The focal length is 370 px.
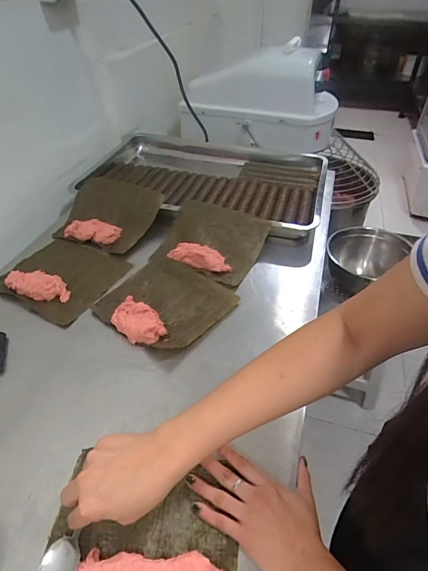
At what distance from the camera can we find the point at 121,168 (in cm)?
100.5

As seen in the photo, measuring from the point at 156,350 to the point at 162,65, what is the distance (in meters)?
0.76

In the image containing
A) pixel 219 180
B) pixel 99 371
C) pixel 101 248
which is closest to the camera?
pixel 99 371

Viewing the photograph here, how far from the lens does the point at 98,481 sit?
0.32 m

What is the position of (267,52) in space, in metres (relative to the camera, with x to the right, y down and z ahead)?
(0.169, -0.736, 1.168)

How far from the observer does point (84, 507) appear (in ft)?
1.04

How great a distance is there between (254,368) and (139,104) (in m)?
1.03

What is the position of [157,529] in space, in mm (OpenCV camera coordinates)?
(-60, 259, 393)

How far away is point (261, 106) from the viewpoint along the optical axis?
1.19 m

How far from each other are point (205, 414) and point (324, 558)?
17.9cm

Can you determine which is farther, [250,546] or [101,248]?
[101,248]

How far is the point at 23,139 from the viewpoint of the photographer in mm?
925

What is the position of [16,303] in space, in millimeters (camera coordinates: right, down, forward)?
(-346, 31, 647)

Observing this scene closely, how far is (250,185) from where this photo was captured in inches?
36.40

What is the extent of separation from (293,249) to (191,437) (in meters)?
0.53

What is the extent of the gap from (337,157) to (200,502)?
1215mm

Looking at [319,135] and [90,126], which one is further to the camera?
[319,135]

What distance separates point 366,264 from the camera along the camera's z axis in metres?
1.19

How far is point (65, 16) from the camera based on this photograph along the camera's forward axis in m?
0.86

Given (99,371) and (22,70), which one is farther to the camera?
(22,70)

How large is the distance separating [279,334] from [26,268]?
1.601 feet

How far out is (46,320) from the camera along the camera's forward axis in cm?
62.9

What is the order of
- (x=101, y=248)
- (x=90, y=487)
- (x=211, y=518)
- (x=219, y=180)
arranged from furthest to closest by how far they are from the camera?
(x=219, y=180) → (x=101, y=248) → (x=211, y=518) → (x=90, y=487)
